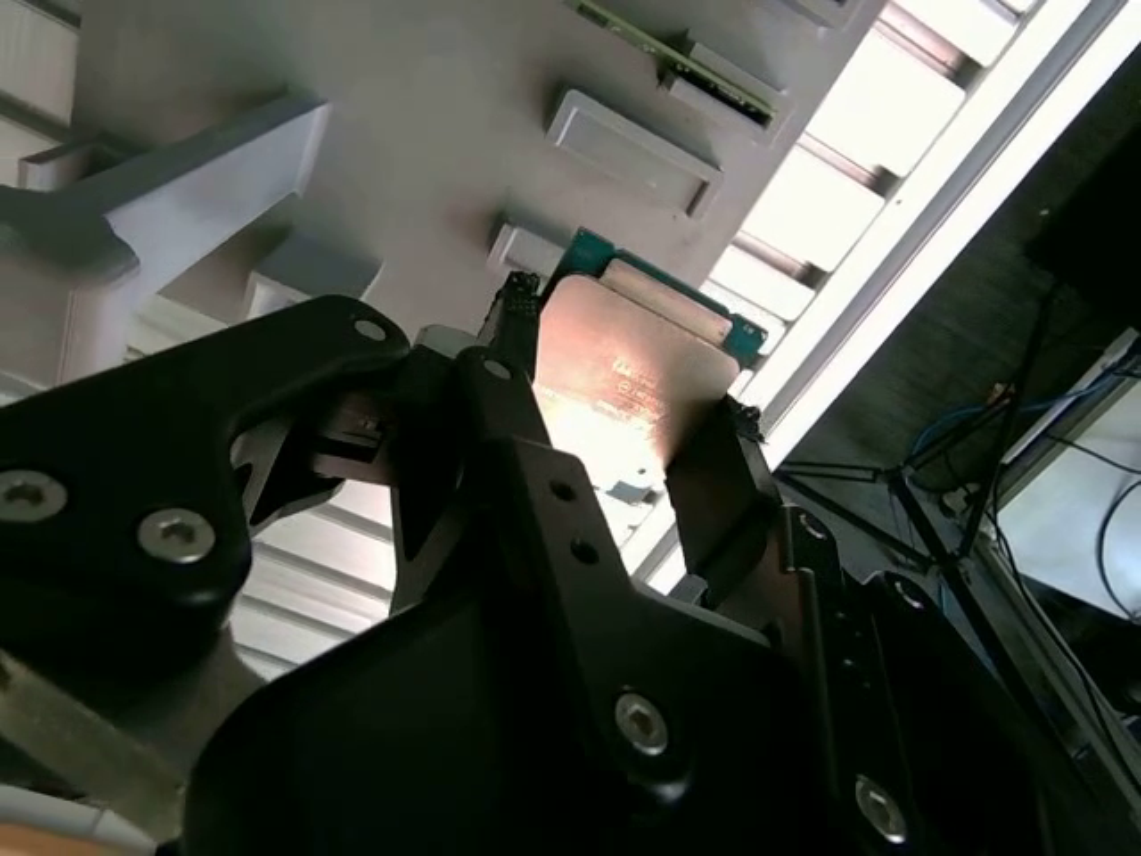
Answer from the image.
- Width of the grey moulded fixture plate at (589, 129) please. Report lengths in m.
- About 0.018 meters across.
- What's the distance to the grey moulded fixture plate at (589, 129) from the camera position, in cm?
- It's 22.2 centimeters away.
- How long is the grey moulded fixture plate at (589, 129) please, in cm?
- My estimate is 5.8 centimeters.
